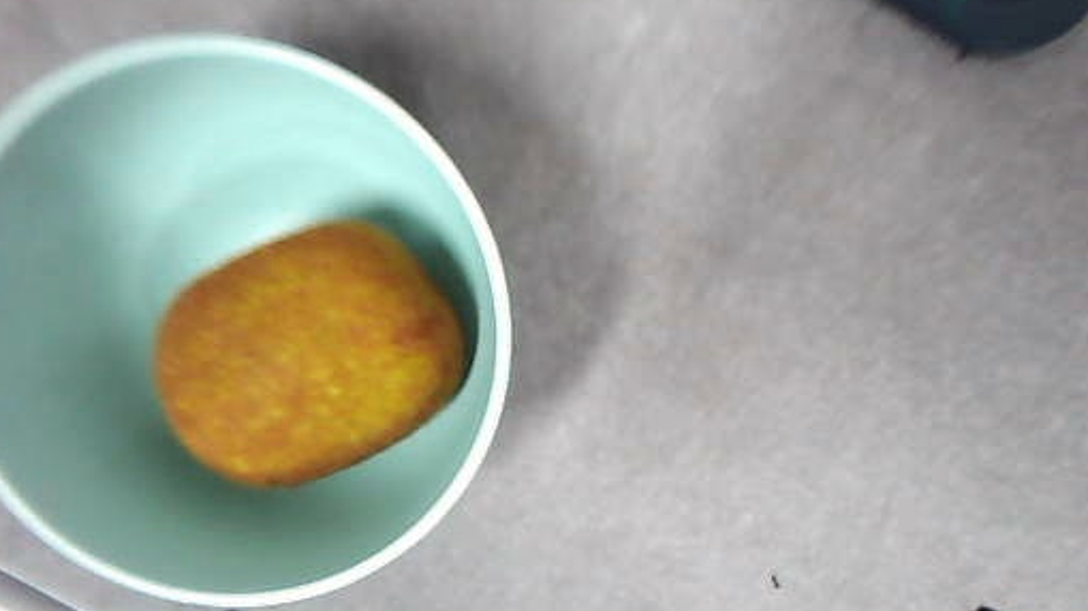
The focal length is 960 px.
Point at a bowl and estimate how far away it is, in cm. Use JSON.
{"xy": [35, 221], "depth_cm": 21.8}
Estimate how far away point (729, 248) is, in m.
0.258
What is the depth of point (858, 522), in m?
0.271
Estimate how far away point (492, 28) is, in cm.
24.8
